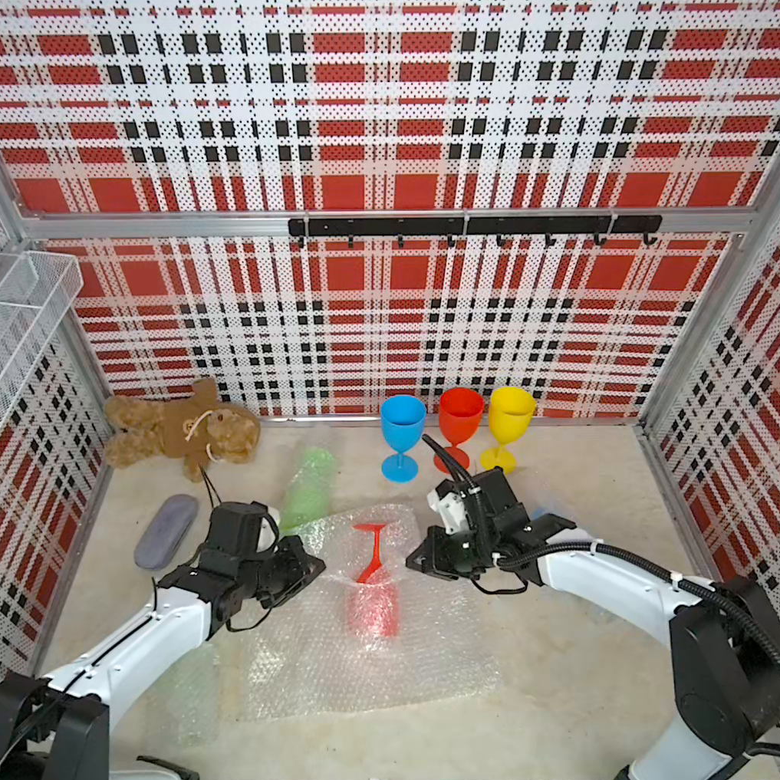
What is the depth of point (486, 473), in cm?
73.9
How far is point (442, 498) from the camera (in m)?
0.840
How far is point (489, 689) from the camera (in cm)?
83.5
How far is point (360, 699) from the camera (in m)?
0.844
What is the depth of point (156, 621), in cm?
55.3
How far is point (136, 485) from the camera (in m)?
1.125
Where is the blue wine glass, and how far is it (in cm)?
(399, 468), 114.6 cm
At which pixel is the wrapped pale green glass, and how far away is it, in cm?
(192, 691), 78.7 cm
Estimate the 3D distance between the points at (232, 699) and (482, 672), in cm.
38.4
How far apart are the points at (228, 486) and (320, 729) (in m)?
0.508
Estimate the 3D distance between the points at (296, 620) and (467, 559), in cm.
30.3
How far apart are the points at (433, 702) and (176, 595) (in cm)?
43.6
